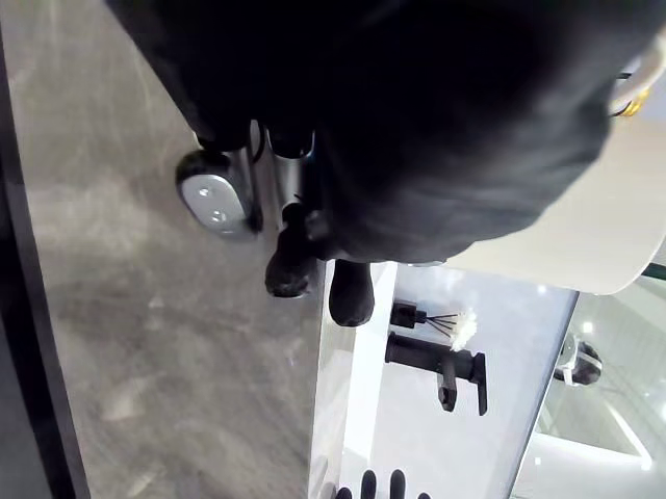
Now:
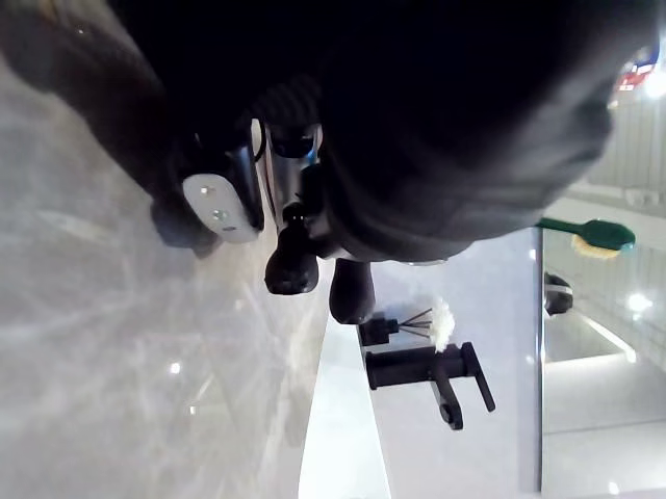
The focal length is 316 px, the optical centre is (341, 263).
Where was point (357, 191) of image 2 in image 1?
on the gripper
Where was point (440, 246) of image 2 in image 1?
on the gripper
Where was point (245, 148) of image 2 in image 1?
on the gripper
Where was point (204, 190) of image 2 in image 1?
on the gripper
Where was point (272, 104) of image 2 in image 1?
on the gripper
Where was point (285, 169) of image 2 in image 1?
on the gripper
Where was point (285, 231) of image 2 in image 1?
on the gripper
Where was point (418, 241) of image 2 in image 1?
on the gripper
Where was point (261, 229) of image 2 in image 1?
on the gripper
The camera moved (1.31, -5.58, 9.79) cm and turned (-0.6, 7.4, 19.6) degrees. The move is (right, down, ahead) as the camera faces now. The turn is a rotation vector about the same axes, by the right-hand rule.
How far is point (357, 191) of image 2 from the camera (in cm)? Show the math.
In image 1: it moves with the camera, so can't triangulate
Depth ≈ 6.6 cm
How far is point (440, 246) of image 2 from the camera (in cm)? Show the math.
In image 1: it moves with the camera, so can't triangulate
Depth ≈ 7.5 cm
